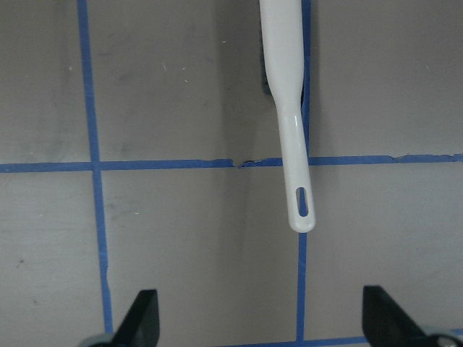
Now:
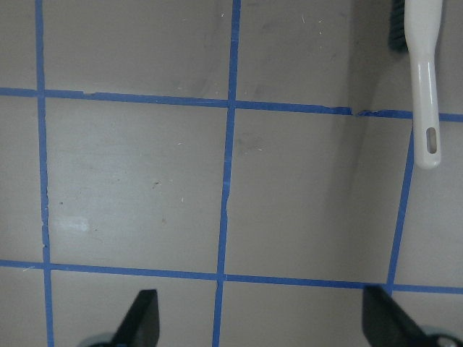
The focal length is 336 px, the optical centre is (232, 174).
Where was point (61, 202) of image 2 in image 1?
out of view
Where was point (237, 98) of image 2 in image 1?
[102, 159]
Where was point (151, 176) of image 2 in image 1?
[13, 254]
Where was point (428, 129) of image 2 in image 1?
[298, 189]
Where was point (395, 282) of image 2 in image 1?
[305, 338]
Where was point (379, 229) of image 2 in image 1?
[280, 284]
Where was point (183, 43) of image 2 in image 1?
[29, 102]
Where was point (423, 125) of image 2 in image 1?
[293, 185]
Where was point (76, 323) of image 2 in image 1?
out of view
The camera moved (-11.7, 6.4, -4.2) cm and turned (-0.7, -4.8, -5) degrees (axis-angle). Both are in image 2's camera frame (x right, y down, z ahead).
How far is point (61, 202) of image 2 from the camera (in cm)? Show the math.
In image 1: out of view, so can't triangulate
Estimated depth ≈ 45.4 cm
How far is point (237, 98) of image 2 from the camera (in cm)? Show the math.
In image 1: (102, 159)
Lens distortion: small
With the camera's turn undone = (102, 159) rotated by (0.7, 4.8, 5) degrees = (135, 146)
Disparity in x = 135 - 237 = -102 px
Pixels from centre = 135 - 232 = -97 px
Depth = (focal length × move right - pixels from centre × move ahead) / disparity = (336 × (-11.7) - (-97) × (-4.2)) / (-102) = (-3931.2 - 407.4) / (-102) = -4338.6 / (-102) = 42.5 cm
